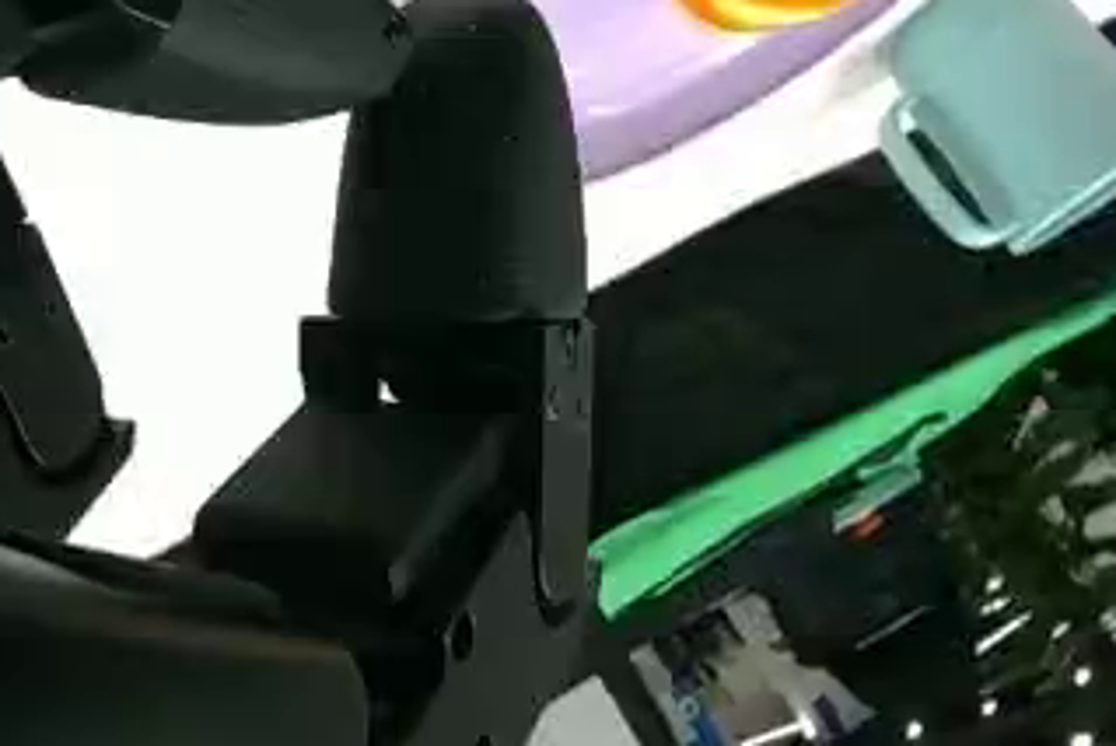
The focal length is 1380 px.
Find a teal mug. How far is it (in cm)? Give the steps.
Pixel: (1026, 124)
Opposite edges: (916, 202), (1098, 33)
Apparent span = sqrt((1098 - 916)^2 + (202 - 33)^2) = 248 px
Physical span ≈ 9.1 cm
Distance = focal length * physical span / apparent span = 1380 * 9.1 / 248 = 50.6 cm
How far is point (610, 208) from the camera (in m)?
0.529
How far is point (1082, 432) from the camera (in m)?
3.993
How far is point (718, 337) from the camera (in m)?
0.969
